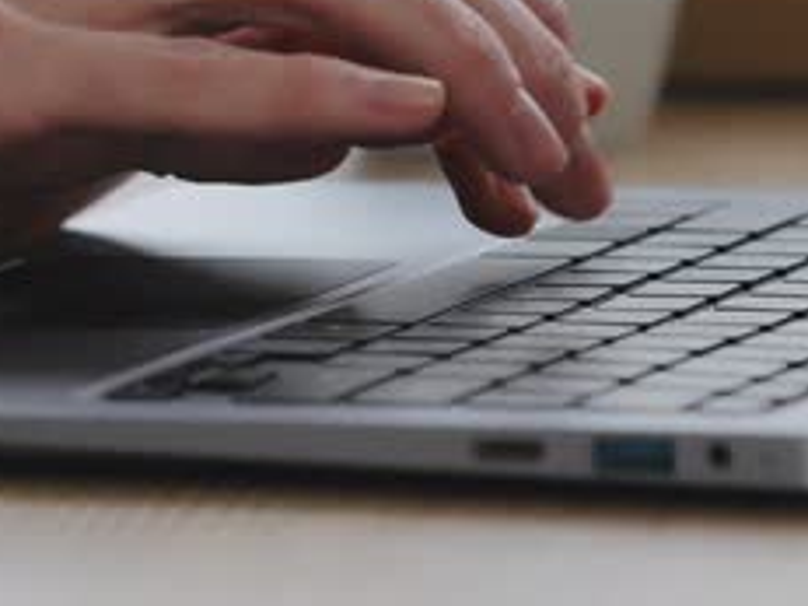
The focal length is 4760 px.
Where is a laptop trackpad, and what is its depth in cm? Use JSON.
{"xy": [134, 292], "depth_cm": 83.2}
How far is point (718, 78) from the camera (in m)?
1.184
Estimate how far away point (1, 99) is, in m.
0.801
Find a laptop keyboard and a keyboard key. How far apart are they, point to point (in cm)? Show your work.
Laptop keyboard: pixel (606, 317), depth ~ 79.0 cm
Keyboard key: pixel (313, 383), depth ~ 74.6 cm
Difference in the image plane ~ 5.2 cm
Depth difference = 79.0 - 74.6 = 4.4 cm
Distance = sqrt(difference in the image plane**2 + depth difference**2) = sqrt(5.2**2 + 4.4**2) = 6.8 cm
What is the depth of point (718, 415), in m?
0.719
